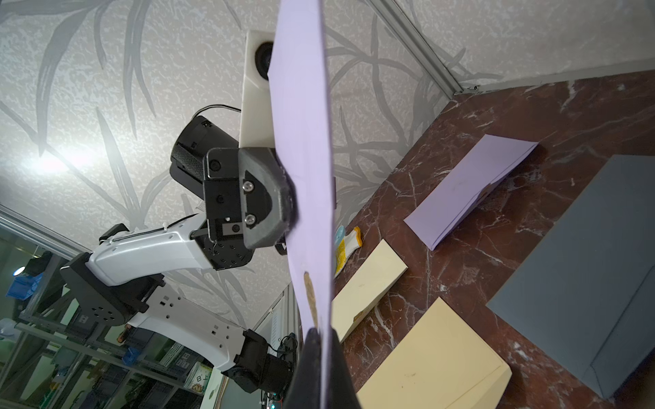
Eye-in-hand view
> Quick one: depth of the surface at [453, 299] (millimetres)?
327 mm, roughly.
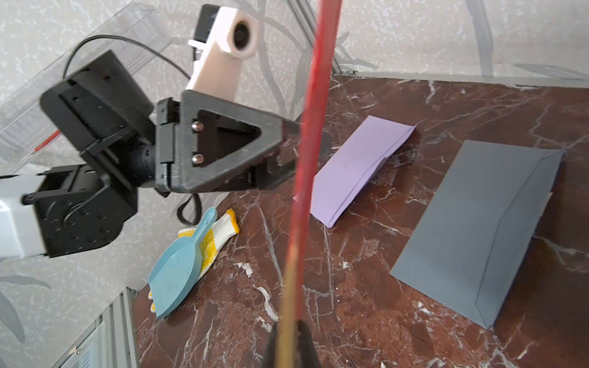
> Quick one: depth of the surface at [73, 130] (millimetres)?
233 mm, roughly.
